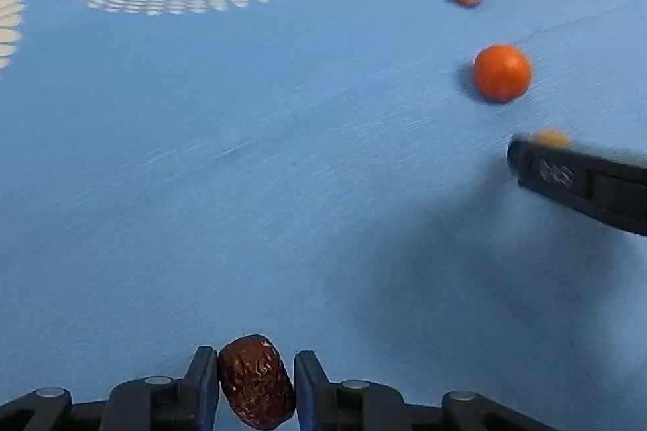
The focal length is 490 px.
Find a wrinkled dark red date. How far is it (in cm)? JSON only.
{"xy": [256, 385], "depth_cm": 13.3}
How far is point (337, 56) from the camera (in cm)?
29.2
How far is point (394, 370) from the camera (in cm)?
19.7
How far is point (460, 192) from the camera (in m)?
0.24
